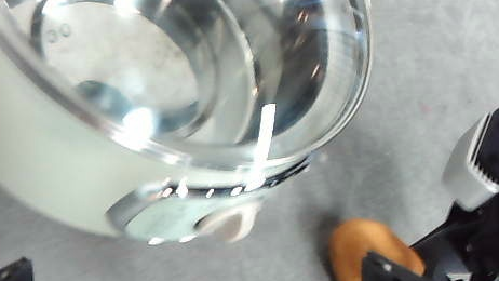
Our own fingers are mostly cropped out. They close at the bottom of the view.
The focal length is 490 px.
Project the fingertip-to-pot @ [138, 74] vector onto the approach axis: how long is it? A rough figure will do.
256 mm
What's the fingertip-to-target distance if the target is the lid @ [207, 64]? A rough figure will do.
273 mm
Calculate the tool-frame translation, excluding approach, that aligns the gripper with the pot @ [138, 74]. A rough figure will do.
45 mm left, then 12 mm up
